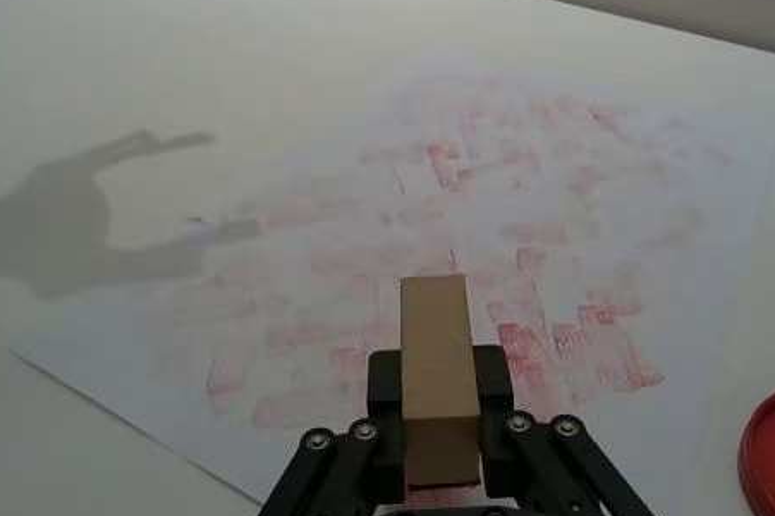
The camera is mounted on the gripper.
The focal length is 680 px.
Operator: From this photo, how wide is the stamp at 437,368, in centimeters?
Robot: 1.7 cm.
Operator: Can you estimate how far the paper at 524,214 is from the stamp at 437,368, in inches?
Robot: 5.5 in.
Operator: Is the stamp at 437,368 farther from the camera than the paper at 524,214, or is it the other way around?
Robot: The paper.
